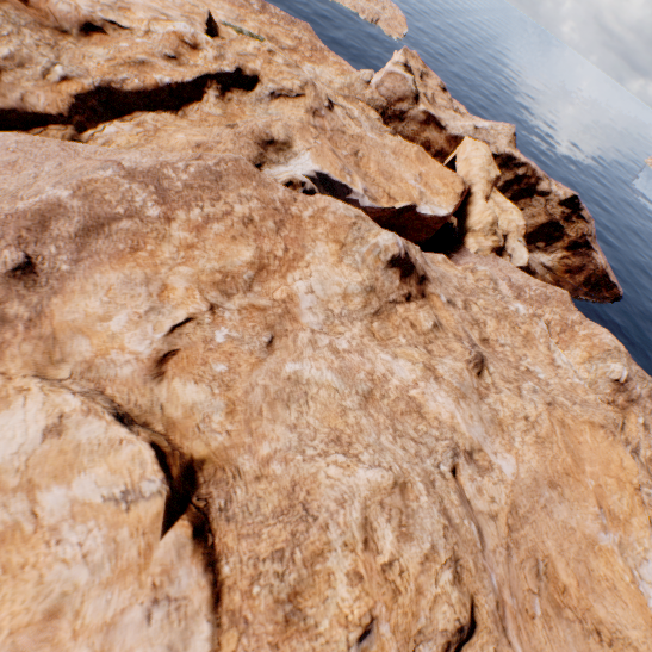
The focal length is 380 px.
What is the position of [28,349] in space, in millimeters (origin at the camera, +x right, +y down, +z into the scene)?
(-10654, 907, 14272)

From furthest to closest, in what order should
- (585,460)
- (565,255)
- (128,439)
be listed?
(565,255) > (585,460) > (128,439)

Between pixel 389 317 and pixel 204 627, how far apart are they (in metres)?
17.8

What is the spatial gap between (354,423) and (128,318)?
35.2ft

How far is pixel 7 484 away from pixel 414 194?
37.2 m

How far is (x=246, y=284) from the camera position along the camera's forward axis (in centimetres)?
2060

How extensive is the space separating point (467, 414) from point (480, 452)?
2135 millimetres

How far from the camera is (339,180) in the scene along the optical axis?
1167 inches

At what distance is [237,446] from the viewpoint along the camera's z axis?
1507 cm

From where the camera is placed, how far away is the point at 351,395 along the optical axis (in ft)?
60.0

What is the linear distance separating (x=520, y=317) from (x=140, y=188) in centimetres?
2764

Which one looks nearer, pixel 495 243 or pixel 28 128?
pixel 28 128

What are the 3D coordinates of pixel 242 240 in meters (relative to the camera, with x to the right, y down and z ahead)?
(-4.58, -4.71, 21.82)

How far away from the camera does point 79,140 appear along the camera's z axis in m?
25.8

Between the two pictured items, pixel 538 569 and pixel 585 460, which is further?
pixel 585 460

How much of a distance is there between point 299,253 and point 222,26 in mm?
37154

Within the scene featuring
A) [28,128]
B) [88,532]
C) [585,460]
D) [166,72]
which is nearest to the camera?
[88,532]

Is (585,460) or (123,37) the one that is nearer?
(585,460)

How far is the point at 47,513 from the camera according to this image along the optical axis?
11.0m

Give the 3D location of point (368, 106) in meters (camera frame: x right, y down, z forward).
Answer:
(6.03, -29.76, 53.50)

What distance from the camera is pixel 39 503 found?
1110cm

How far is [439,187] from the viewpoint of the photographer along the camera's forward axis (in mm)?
41631

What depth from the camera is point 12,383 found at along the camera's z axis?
13.1m
